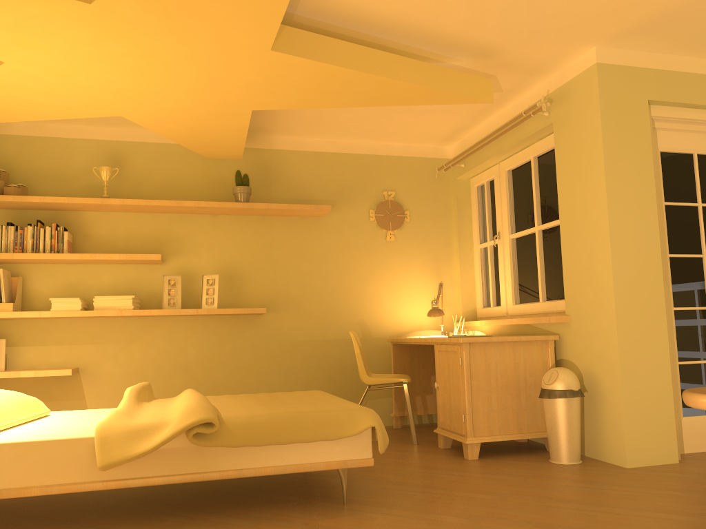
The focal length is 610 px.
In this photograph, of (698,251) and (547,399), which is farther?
(698,251)

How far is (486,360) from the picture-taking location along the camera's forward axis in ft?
12.3

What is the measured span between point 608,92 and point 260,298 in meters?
2.88

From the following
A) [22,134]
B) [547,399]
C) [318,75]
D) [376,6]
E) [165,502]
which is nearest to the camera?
[165,502]

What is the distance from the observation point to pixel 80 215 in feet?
15.1

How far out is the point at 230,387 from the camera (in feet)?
15.5

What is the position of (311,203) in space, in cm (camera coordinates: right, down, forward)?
(-34, -51, 508)

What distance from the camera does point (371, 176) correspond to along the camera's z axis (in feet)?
17.2

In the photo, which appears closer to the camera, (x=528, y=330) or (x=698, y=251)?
(x=698, y=251)

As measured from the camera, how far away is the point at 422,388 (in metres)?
4.98

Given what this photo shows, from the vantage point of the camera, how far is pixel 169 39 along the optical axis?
2.85 metres

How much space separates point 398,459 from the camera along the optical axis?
369 cm

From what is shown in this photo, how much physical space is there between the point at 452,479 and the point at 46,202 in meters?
3.26

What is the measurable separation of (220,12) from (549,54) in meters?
2.05

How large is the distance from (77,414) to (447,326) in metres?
3.08

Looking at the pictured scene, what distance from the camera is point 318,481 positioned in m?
3.19

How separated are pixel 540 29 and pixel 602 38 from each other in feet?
1.35

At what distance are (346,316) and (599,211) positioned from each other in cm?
224

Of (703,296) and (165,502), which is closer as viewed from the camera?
(165,502)

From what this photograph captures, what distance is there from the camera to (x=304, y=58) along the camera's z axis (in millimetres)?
3087

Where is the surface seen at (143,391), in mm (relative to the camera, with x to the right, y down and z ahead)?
(-1142, 694, 3336)

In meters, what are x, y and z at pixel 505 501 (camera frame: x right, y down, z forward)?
(0.68, 1.06, 2.73)

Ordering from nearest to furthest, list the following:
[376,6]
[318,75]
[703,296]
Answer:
[376,6]
[318,75]
[703,296]
